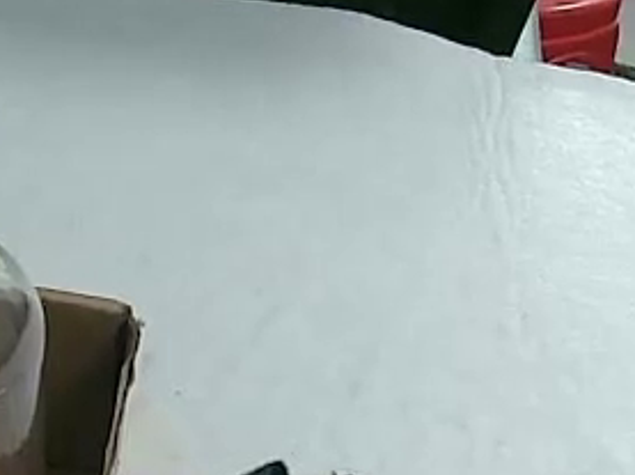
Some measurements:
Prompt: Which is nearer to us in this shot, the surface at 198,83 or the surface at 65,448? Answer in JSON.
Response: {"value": "surface at 65,448"}

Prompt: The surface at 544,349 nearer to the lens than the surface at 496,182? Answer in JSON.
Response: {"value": true}

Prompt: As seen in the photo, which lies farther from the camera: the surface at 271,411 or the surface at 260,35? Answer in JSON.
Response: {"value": "surface at 260,35"}

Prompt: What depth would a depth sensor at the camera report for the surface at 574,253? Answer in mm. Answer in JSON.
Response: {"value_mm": 367}

